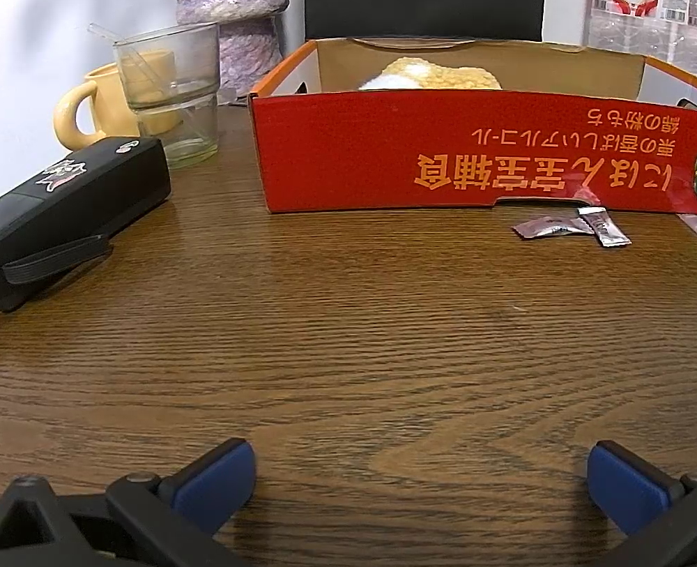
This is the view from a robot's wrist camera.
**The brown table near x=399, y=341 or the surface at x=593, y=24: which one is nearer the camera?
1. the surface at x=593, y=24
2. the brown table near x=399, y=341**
2. the brown table near x=399, y=341

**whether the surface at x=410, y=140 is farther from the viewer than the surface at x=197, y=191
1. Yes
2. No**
2. No

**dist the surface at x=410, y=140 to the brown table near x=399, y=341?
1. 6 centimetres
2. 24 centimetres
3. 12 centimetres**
3. 12 centimetres

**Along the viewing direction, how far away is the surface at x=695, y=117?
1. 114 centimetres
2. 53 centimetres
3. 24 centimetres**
3. 24 centimetres

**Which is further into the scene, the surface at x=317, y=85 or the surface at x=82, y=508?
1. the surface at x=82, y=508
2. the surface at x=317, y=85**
2. the surface at x=317, y=85

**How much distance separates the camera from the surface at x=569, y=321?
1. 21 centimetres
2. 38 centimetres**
1. 21 centimetres

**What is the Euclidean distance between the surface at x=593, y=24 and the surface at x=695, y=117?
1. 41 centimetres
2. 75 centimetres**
1. 41 centimetres

